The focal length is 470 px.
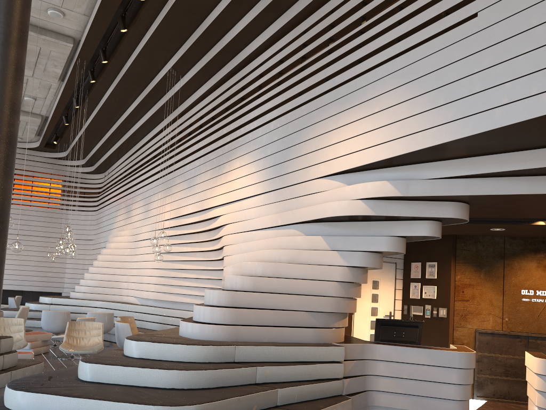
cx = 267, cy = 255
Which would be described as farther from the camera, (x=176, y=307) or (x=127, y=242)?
(x=127, y=242)

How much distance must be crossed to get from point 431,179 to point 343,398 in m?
2.48

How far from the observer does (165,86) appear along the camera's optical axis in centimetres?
987

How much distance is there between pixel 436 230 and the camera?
513 centimetres

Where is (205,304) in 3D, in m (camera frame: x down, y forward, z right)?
(0.54, 5.32, -0.71)

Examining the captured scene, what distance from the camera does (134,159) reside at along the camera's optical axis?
13847 mm

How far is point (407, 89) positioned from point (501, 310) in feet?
13.9

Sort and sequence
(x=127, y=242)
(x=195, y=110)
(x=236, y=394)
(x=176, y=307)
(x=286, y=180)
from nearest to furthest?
(x=236, y=394) → (x=286, y=180) → (x=195, y=110) → (x=176, y=307) → (x=127, y=242)

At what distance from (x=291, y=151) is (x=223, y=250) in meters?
2.36

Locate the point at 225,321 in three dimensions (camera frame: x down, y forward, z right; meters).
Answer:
(0.70, 4.98, -0.44)

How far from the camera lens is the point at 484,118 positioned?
3887 millimetres

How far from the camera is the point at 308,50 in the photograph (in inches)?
248

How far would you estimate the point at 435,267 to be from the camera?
25.1 feet

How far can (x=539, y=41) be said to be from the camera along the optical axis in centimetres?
355

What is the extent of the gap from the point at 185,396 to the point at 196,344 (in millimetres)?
712

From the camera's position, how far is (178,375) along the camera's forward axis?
4.11 metres

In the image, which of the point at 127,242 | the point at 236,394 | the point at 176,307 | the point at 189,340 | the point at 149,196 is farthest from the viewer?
the point at 127,242

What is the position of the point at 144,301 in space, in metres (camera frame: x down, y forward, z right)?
(1.13, 11.57, -3.04)

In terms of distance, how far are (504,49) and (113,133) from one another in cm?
1147

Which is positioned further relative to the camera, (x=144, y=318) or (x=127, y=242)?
(x=127, y=242)

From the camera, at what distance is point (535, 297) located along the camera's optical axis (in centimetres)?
715

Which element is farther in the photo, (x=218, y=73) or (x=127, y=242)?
(x=127, y=242)

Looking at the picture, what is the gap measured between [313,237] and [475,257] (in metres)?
3.24
